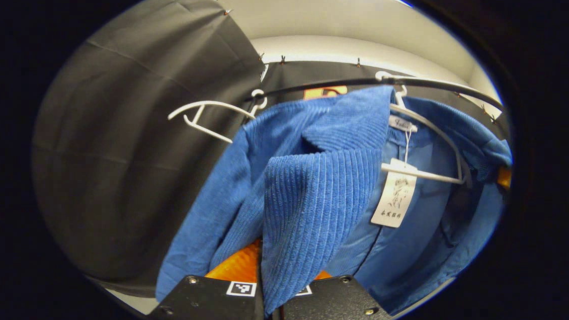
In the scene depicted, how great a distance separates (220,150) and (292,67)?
774 millimetres

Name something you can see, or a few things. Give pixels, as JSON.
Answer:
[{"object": "empty white hanger", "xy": [210, 115]}, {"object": "black rail", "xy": [431, 83]}, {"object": "paper tag", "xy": [394, 199]}, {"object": "blue corduroy jacket", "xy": [311, 190]}]

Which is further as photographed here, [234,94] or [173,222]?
[234,94]

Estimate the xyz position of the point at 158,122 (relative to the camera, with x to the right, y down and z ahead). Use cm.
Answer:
(-45.8, -16.3, 44.3)

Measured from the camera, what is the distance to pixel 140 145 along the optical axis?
391mm

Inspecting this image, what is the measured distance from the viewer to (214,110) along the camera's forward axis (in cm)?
68.7

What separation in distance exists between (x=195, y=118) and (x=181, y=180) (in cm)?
43.6

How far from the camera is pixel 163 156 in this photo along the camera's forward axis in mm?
495

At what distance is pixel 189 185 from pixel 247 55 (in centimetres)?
89.9

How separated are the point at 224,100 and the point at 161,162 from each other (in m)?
0.463

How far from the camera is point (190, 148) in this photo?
2.013 ft

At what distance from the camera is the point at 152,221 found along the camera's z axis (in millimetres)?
458

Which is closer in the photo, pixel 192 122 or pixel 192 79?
pixel 192 122

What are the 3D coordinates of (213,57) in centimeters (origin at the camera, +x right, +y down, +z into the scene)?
(-32.7, -56.6, 56.4)

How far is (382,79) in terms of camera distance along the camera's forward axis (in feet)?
0.657

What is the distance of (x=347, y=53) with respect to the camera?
4.364 feet

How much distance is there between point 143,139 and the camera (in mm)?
398

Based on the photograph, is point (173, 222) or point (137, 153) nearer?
point (137, 153)
